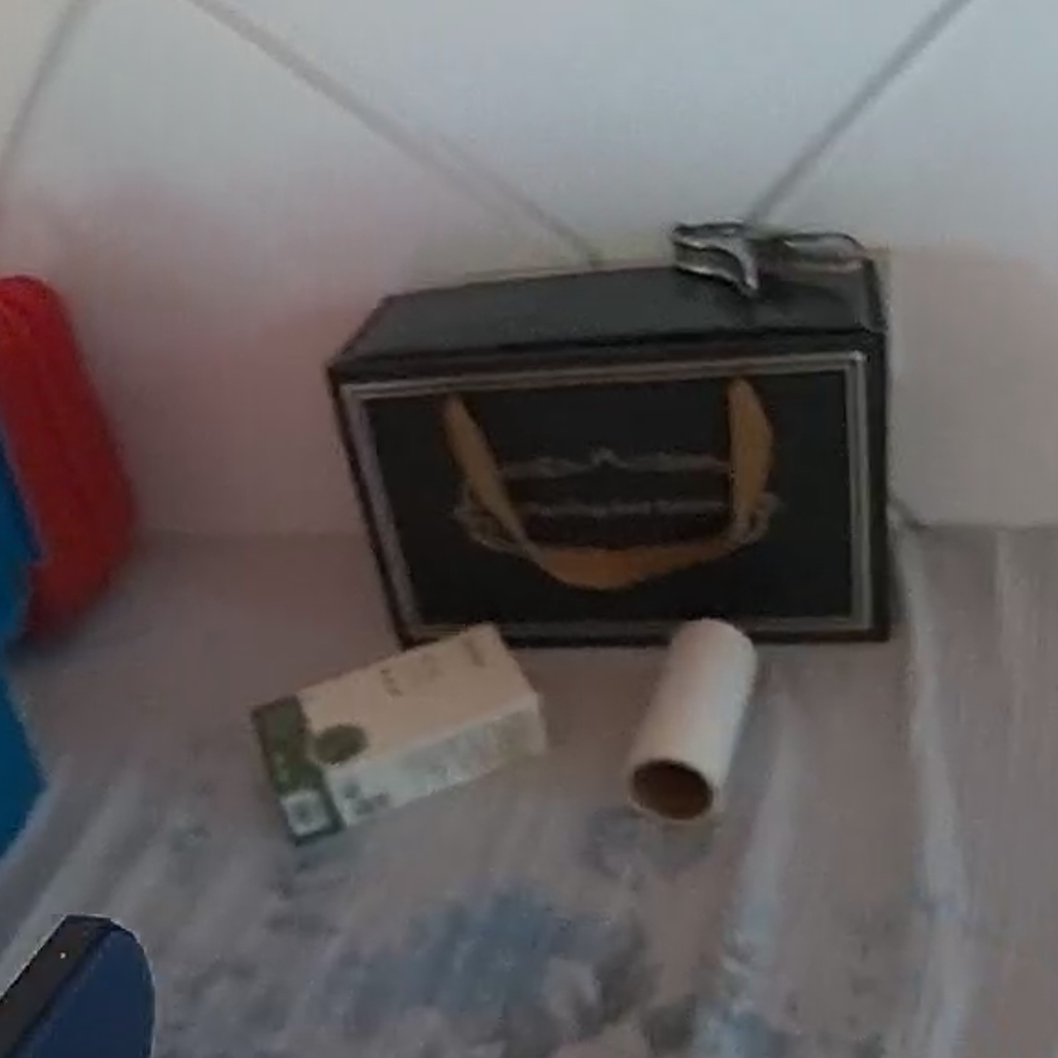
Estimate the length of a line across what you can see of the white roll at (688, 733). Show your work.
Physical size ≈ 9.6 cm
Endpoints: (661, 816), (725, 623)
Apparent size = √((725 − 661)² + (816 − 623)²) = 203 px
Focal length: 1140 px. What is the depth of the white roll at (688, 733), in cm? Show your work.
Depth = focal length × physical size / apparent size = 1140 × 9.6 / 203 = 53.9 cm
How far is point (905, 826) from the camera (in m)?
0.466
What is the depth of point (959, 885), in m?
0.436
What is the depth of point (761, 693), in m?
0.551
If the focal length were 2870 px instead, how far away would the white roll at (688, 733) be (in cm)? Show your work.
Depth = focal length × physical size / apparent size = 2870 × 9.6 / 203 = 135.7 cm
